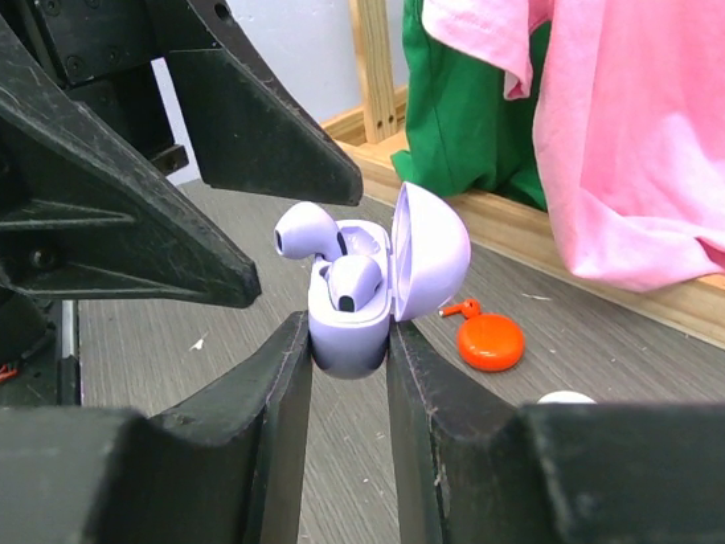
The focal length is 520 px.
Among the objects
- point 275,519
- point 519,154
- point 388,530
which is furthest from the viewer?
point 519,154

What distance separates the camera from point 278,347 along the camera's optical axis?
11.4cm

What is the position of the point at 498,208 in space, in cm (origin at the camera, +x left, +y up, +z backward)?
(-12.2, 5.7, -46.7)

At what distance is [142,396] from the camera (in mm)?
409

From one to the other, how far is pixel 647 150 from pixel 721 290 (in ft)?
0.42

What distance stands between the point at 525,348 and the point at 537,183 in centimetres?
20.5

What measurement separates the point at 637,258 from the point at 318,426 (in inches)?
9.96

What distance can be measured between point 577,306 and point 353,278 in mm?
354

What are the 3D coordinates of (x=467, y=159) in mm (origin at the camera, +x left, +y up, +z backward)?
(-92, 98, -452)

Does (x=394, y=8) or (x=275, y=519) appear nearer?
(x=275, y=519)

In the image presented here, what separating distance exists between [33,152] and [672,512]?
0.514 ft

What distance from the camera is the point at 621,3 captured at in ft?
1.11

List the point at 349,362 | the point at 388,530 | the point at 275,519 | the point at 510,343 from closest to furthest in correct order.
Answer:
the point at 275,519
the point at 349,362
the point at 388,530
the point at 510,343

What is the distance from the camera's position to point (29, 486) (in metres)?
0.03

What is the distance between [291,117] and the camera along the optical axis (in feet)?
0.57

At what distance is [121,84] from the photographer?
0.568 feet

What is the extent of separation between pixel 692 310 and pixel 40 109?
0.41 m

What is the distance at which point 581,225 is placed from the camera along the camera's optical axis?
35.8 centimetres

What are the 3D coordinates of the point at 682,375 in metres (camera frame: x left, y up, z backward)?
(-0.223, -0.072, -0.364)

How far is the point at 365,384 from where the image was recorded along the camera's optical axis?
0.39 m

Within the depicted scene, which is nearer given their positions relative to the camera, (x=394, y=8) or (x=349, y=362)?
(x=349, y=362)

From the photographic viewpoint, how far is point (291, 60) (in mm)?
727
